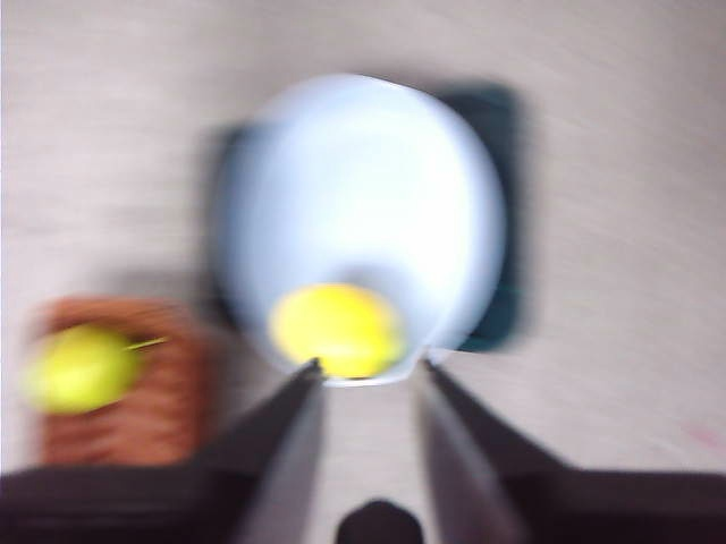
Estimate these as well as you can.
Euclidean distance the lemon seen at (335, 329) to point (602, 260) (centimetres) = 15.5
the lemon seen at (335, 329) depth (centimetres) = 29.8
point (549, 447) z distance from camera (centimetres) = 29.4
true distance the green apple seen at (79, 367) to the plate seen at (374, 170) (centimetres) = 28.3
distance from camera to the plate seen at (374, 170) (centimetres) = 34.7
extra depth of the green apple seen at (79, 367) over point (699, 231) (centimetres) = 14.9
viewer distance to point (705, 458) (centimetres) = 25.5
